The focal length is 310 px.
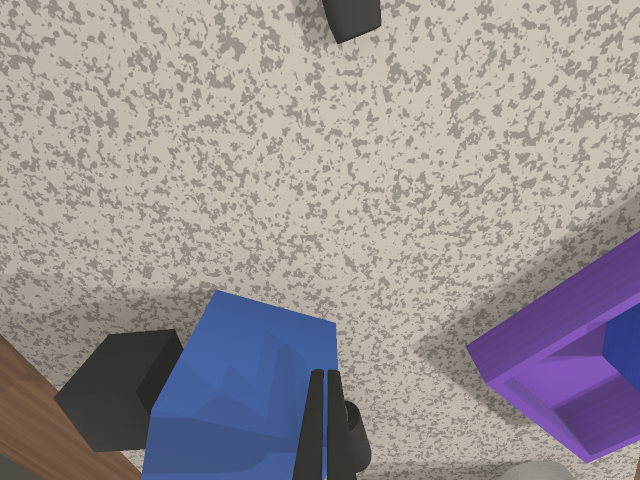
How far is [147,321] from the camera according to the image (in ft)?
0.534

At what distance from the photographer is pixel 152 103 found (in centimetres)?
11.6

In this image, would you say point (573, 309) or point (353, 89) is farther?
point (573, 309)

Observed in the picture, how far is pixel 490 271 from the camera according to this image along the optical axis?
0.481 feet

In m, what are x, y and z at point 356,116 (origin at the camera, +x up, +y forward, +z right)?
(0.047, 0.117, 0.014)

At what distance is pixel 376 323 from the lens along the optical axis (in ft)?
0.530

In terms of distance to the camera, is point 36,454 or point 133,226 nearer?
point 133,226

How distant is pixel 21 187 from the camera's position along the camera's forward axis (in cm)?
13.1

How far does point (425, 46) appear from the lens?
0.106 metres

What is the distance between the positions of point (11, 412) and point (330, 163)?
0.260 metres

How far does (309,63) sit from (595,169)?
0.399ft

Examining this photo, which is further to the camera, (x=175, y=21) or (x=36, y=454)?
(x=36, y=454)

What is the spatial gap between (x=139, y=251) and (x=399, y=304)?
0.422 feet

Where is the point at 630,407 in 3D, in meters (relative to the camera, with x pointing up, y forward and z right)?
(-0.094, 0.171, 0.173)

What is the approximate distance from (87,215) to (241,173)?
73 millimetres

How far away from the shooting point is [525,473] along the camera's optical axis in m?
0.211

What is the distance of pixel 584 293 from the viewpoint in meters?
0.138

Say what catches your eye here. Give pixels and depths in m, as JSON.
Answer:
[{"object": "cube", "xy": [239, 394], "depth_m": 0.110}, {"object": "block", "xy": [120, 388], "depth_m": 0.133}]
